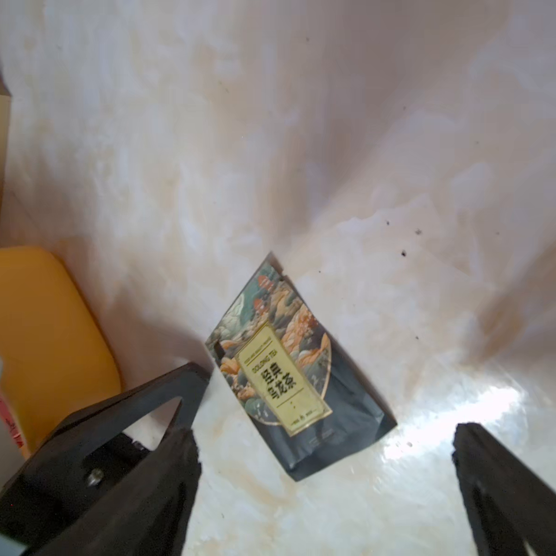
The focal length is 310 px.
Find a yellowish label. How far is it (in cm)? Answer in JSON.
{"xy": [291, 398], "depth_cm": 16.2}
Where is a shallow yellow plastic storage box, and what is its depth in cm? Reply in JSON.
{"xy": [10, 288], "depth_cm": 20.5}
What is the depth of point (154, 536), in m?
0.081
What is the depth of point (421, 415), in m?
0.128
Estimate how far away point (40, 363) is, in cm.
19.8
